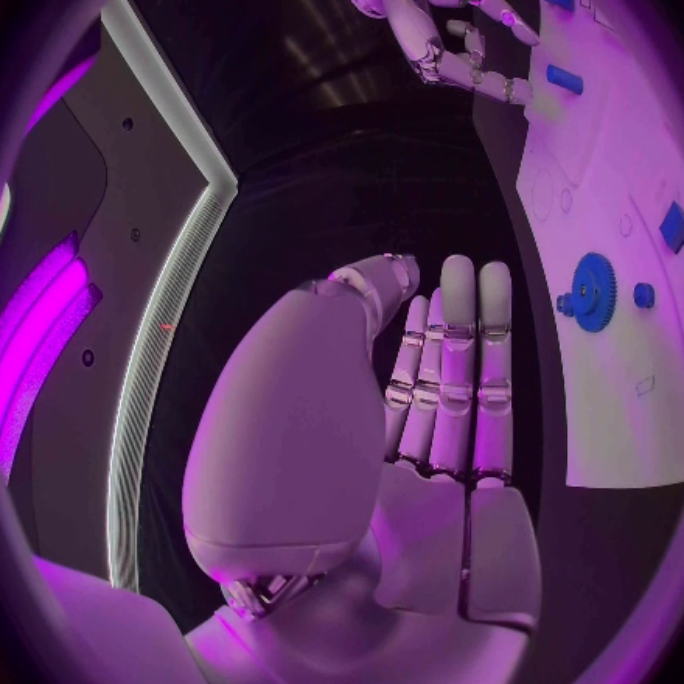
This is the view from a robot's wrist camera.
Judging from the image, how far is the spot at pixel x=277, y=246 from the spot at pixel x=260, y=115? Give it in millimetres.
940 millimetres

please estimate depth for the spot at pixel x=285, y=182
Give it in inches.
46.0 inches

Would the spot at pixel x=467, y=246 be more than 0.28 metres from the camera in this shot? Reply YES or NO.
YES

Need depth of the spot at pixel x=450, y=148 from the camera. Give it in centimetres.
71.1 centimetres

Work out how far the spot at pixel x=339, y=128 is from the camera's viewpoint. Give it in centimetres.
104.2 centimetres

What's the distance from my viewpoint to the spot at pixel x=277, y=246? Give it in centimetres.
99.7 centimetres

